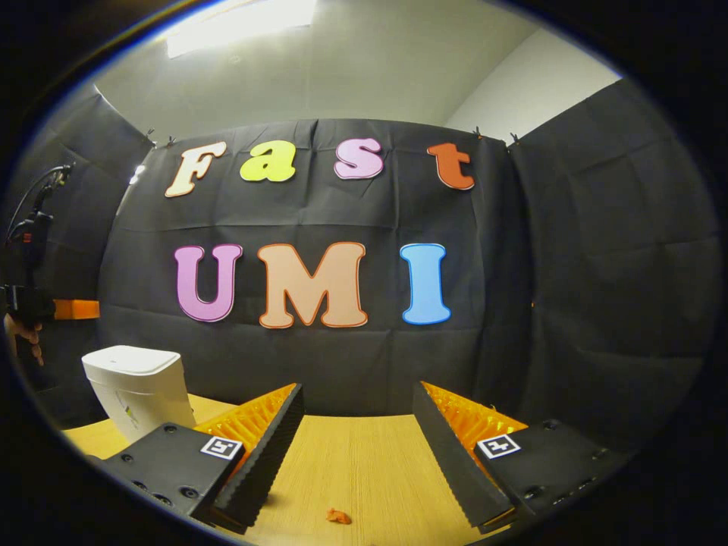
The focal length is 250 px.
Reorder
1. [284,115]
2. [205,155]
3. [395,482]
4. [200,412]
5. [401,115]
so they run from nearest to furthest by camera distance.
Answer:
1. [395,482]
2. [200,412]
3. [205,155]
4. [284,115]
5. [401,115]

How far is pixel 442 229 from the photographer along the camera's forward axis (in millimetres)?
817

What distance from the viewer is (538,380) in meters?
0.653

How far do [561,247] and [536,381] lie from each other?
560mm

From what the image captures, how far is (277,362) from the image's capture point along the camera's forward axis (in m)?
0.699

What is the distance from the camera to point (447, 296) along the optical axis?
755mm

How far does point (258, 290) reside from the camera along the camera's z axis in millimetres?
747

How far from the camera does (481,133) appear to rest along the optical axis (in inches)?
43.01

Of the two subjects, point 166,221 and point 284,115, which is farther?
point 284,115

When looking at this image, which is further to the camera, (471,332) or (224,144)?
(224,144)

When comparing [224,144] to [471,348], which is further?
[224,144]

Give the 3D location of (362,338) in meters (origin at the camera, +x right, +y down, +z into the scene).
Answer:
(-0.002, 0.220, 0.721)

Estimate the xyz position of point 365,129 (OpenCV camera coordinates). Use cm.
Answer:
(1.4, -73.1, 94.2)

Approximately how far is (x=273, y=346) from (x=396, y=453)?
0.508m

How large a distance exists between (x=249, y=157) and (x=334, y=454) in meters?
1.214

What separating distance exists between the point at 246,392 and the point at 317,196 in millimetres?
809

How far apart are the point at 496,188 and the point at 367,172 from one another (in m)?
0.530

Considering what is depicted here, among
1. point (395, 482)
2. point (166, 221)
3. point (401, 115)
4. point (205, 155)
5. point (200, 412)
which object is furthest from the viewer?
point (401, 115)

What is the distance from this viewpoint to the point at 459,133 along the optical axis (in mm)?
984

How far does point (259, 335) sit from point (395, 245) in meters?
0.542

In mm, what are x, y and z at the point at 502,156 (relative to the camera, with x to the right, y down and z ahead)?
(673, -666, 963)

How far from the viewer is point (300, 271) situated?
761 mm

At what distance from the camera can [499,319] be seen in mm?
745
